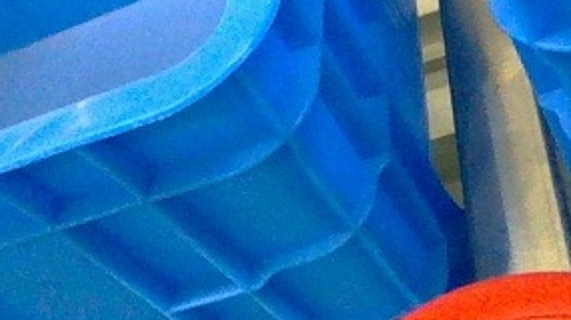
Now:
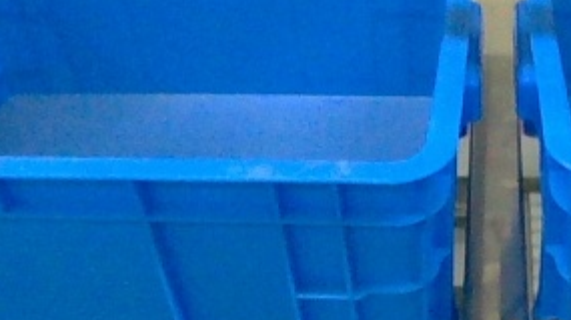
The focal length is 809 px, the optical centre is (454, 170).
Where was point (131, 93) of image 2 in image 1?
[23, 46]
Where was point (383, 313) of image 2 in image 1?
[320, 286]
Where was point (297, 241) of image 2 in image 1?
[114, 241]
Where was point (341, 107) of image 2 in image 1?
out of view
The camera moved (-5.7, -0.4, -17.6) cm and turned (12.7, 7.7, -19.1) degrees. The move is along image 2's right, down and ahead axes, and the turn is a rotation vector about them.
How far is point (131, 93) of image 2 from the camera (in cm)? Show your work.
In image 1: (23, 46)
Lens distortion: small
With the camera's turn undone = (23, 46) rotated by (-12.7, -7.7, 19.1) degrees = (-71, 61)
Shift in x = -71 - 131 = -202 px
Pixels from centre = -71 - 454 = -525 px
Depth = (focal length * move right - pixels from centre * move ahead) / shift = (809 * (-5.7) - (-525) * (-17.6)) / (-202) = (-4611.3 - 9240) / (-202) = -13851.3 / (-202) = 68.6 cm
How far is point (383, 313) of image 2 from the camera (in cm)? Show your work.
In image 1: (320, 286)
Lens distortion: small
With the camera's turn undone = (320, 286) rotated by (-12.7, -7.7, 19.1) degrees = (131, 407)
Shift in x = 131 - 383 = -252 px
Pixels from centre = 131 - 454 = -323 px
Depth = (focal length * move right - pixels from centre * move ahead) / shift = (809 * (-5.7) - (-323) * (-17.6)) / (-252) = (-4611.3 - 5684.8) / (-252) = -10296.1 / (-252) = 40.9 cm
